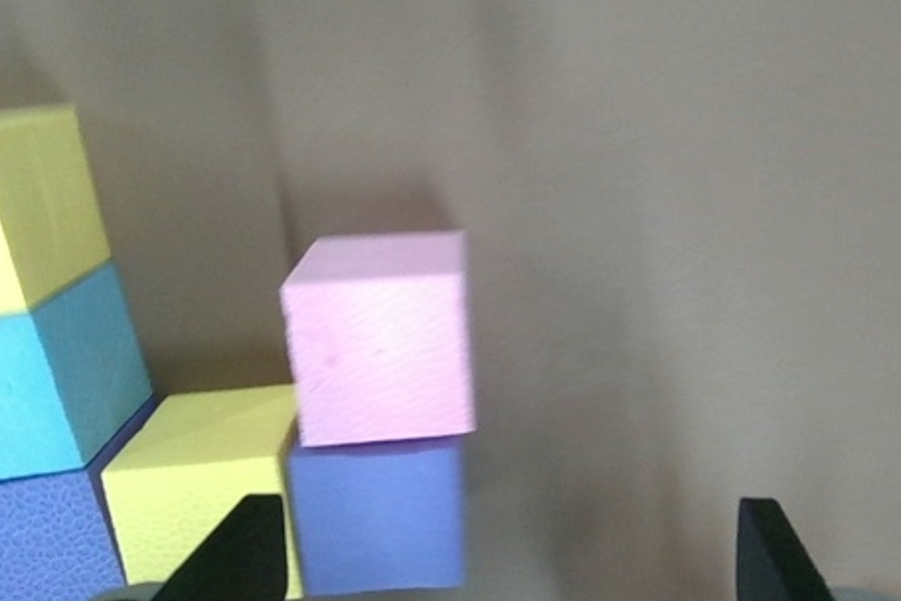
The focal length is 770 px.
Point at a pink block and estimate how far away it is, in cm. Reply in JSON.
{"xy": [376, 303], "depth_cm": 25.2}
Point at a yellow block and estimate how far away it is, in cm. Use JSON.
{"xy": [212, 449], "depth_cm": 27.4}
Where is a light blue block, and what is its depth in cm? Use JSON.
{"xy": [24, 392], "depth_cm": 25.5}
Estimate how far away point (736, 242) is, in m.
0.33
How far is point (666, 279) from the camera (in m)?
0.33
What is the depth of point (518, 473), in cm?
34.9
